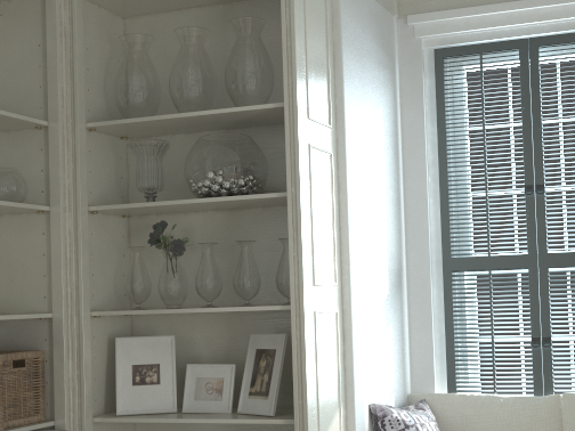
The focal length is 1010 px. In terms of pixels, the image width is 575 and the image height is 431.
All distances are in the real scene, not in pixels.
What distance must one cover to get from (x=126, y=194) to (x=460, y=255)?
5.00 feet

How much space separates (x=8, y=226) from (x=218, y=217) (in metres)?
0.82

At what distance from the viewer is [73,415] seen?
3886 millimetres

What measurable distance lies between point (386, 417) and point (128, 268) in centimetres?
120

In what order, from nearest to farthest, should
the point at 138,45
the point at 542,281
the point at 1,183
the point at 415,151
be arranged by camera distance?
the point at 1,183 < the point at 138,45 < the point at 542,281 < the point at 415,151

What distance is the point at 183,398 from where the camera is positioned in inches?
163

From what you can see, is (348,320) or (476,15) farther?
(476,15)

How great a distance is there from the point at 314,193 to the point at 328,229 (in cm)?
18

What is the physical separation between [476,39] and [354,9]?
2.44ft

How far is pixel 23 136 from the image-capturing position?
402 centimetres

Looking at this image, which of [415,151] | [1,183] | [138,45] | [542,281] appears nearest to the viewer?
[1,183]

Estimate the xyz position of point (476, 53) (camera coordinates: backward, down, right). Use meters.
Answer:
(-4.56, -0.73, 0.85)

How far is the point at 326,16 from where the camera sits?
3.94 metres

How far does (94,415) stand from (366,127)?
1597mm

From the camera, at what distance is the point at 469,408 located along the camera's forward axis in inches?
172

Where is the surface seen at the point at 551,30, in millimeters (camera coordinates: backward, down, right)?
(-4474, -824, 1175)

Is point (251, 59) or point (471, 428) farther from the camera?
point (471, 428)

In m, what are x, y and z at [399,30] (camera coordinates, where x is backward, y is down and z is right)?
(-4.74, -0.86, 0.53)

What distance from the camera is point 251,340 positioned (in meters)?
3.90

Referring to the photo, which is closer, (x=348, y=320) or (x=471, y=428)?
(x=348, y=320)

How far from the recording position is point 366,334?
405cm

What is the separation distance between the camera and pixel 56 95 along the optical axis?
12.9 feet

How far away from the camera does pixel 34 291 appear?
3.95 m
